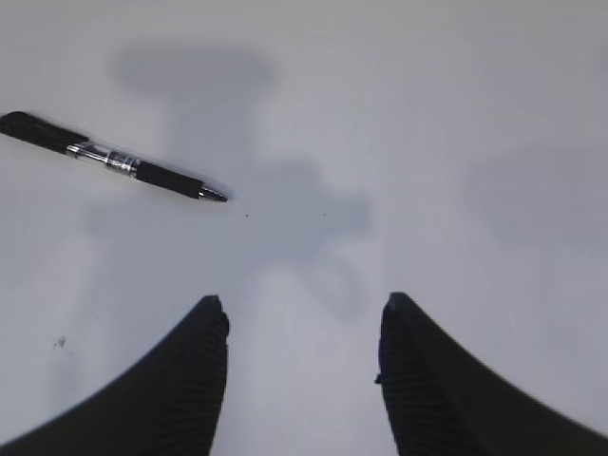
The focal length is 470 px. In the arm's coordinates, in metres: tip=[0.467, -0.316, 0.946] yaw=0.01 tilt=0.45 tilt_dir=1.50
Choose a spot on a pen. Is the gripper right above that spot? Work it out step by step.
Pen: at (22, 125)
Going straight down, the gripper lands at: (286, 258)
Error right in the picture ~ -0.153 m
Error up in the picture ~ 0.080 m
Picture right, in the arm's axes = (cos(yaw), sin(yaw)) = (cos(0.01), sin(0.01)) = (1.000, 0.010)
Picture up, in the arm's axes = (-sin(yaw), cos(yaw)) = (-0.010, 1.000)
Move = error right * picture right + error up * picture up = -0.153 * (1.000, 0.010) + 0.080 * (-0.010, 1.000) = (-0.154, 0.078) m
New position = tip + move = (0.467, -0.316) + (-0.154, 0.078) = (0.313, -0.238) m
Distance to move = sqrt((-0.154)**2 + 0.078**2) = 0.173 m
Lined up (within 0.02 m)? 0.173 >= 0.02, so no
